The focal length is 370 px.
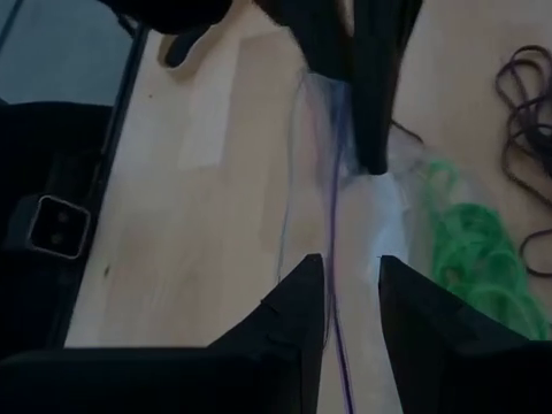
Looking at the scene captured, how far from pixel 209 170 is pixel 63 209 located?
0.393 feet

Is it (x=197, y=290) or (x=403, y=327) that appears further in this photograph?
(x=197, y=290)

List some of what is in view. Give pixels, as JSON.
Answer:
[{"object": "zip strip", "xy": [332, 221]}]

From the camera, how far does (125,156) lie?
36.1 centimetres

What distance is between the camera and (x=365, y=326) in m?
0.22

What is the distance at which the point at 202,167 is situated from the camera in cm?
31.7

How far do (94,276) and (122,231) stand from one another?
0.04 metres

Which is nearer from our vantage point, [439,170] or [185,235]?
[439,170]

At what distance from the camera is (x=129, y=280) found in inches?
11.93

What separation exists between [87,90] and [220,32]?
153.2cm

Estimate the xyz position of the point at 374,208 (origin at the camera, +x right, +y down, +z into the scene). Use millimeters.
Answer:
(65, 1, 242)

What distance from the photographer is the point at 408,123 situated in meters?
0.26

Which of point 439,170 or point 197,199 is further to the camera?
point 197,199

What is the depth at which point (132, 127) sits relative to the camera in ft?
1.23

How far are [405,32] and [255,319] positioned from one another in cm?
10.3

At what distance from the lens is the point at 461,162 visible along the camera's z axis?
0.754 ft

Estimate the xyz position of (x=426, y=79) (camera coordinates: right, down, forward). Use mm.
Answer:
(109, -93, 263)

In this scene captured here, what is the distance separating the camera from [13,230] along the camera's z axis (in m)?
0.30
